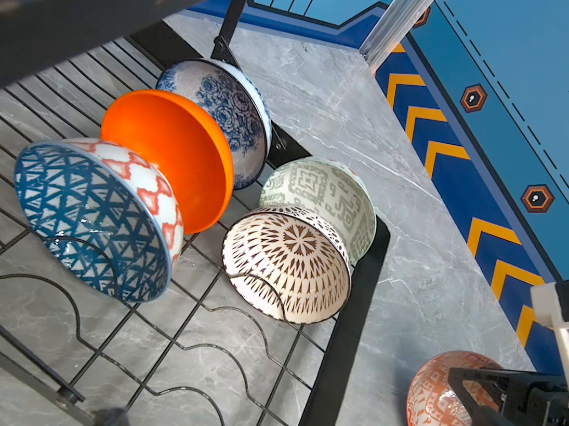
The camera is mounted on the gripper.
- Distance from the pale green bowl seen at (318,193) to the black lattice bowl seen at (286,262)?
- about 0.083 m
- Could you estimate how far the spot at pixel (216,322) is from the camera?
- about 0.315 m
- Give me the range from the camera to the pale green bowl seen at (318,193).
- about 0.381 m
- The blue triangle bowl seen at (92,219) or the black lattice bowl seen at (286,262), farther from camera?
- the black lattice bowl
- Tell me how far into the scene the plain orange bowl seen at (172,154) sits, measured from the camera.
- about 0.301 m
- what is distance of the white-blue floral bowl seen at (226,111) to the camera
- about 0.366 m
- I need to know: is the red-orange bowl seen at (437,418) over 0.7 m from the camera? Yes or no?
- no
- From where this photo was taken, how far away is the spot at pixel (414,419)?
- about 0.340 m
